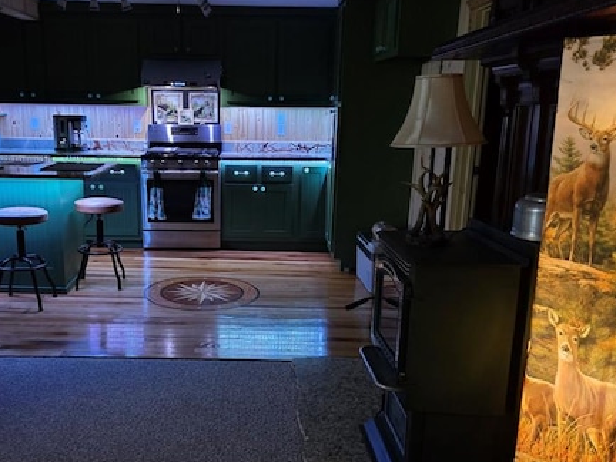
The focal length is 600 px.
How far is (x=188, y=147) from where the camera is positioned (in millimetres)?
6259

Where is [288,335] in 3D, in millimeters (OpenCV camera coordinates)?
(-128, 676, 3820)

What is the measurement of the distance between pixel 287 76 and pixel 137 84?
5.07ft

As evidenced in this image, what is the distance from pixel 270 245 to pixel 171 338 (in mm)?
2569

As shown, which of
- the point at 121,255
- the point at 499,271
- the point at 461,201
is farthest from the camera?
the point at 121,255

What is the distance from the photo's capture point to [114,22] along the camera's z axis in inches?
232

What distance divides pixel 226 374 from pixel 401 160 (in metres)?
2.89

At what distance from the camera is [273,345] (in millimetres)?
3635

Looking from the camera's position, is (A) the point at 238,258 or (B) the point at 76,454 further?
(A) the point at 238,258

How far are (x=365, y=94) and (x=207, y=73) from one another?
1674 millimetres

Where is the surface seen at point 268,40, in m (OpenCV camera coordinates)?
(-0.40, -1.91, 6.04)

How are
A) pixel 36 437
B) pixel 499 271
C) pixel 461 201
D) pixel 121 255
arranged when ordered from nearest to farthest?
1. pixel 499 271
2. pixel 36 437
3. pixel 461 201
4. pixel 121 255

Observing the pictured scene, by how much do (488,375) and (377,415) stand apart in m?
0.67

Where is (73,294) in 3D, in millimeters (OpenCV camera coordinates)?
(-1804, 488, 4418)

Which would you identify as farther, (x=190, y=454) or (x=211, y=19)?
(x=211, y=19)

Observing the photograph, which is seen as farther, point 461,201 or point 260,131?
point 260,131

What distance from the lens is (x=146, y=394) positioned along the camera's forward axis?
2915 millimetres

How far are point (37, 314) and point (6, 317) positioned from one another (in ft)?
0.67

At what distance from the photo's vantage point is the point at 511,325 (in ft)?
6.96

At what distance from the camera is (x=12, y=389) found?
2.87 meters

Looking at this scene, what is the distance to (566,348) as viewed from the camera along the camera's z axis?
73.5 inches

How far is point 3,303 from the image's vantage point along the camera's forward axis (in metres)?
4.14

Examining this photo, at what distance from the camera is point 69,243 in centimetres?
455
